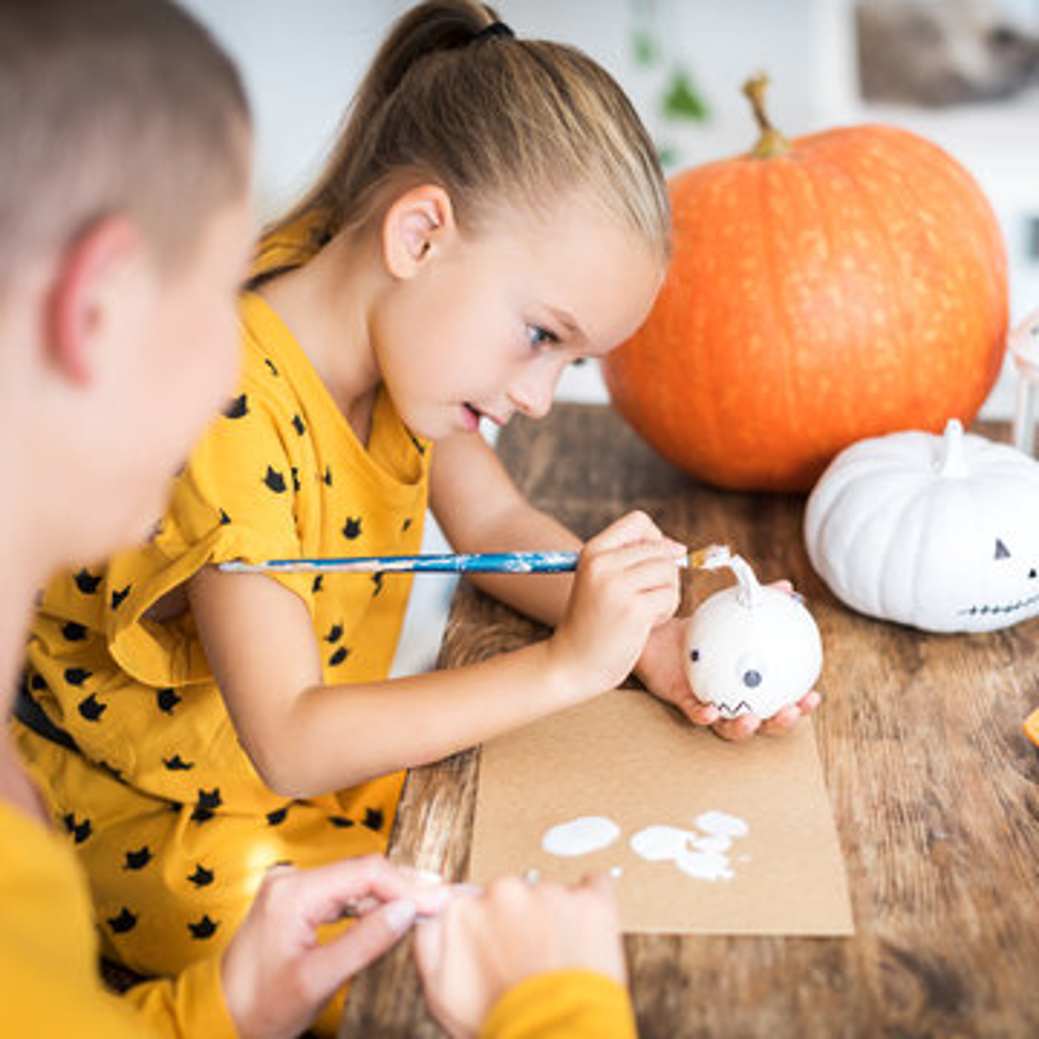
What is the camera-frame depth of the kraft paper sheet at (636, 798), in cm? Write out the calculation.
Opposite edges: (474, 795), (839, 832)
True size parallel to the image plane: about 23.1 cm
Size in the image = sqrt((839 - 474)^2 + (832 - 795)^2) = 367 px
Focal length: about 1500 px
Depth = focal length * true size / size in the image = 1500 * 23.1 / 367 = 94.4 cm
